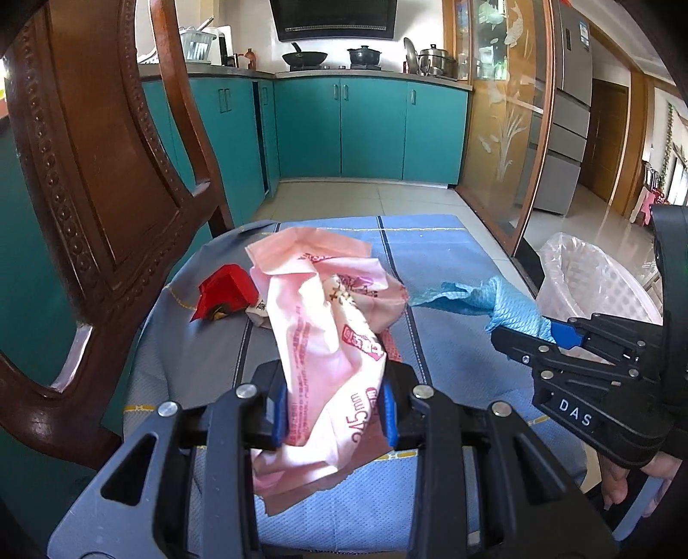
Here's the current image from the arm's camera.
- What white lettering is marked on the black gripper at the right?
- The white lettering on the gripper reads DAS.
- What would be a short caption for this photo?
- Grippers picking up crumpled litter
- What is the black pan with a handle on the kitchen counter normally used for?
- It is normally used for frying or cooking food.
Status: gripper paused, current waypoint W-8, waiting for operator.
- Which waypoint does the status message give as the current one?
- The current waypoint is W-8.
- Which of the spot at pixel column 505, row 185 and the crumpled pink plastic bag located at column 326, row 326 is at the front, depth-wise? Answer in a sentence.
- Looking at the spot at pixel column 505, row 185 and the crumpled pink plastic bag located at column 326, row 326, what sits nearer the lens is the crumpled pink plastic bag located at column 326, row 326.
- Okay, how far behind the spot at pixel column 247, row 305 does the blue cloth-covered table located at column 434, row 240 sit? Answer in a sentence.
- Along the optical axis, the blue cloth-covered table located at column 434, row 240 is offset behind the spot at pixel column 247, row 305 by 11.1cm.
